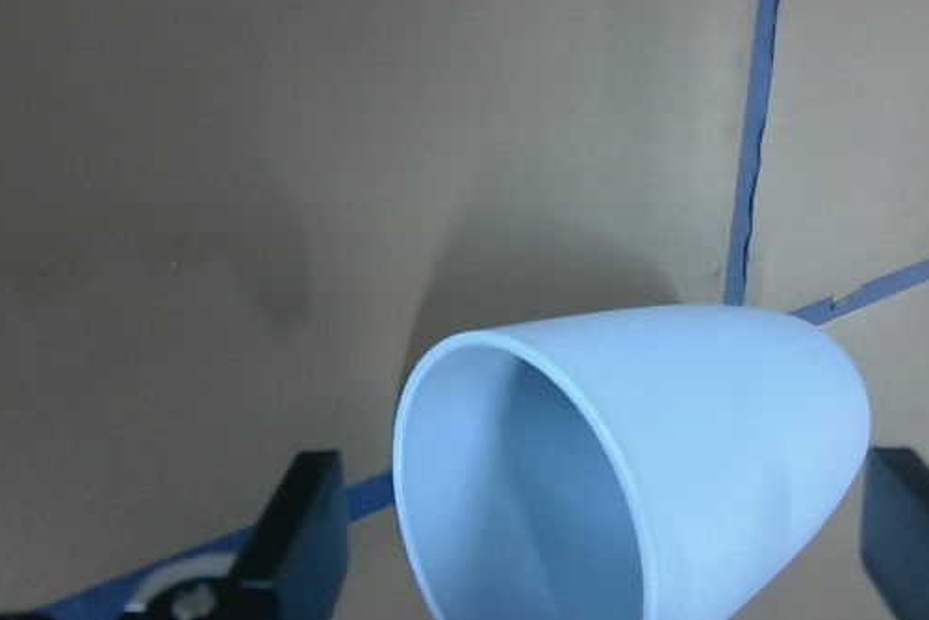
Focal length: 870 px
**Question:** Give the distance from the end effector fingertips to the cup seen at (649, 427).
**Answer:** 1.2 centimetres

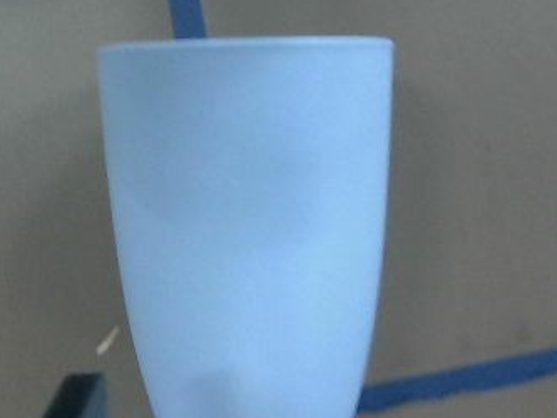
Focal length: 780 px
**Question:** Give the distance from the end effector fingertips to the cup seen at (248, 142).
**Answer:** 5.7 centimetres

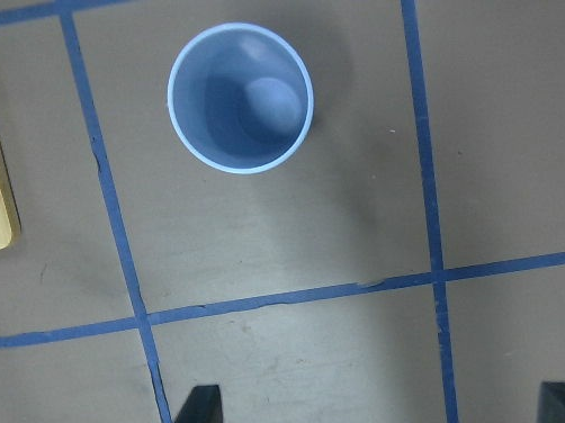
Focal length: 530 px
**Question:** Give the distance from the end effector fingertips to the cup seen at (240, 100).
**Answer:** 28.7 centimetres

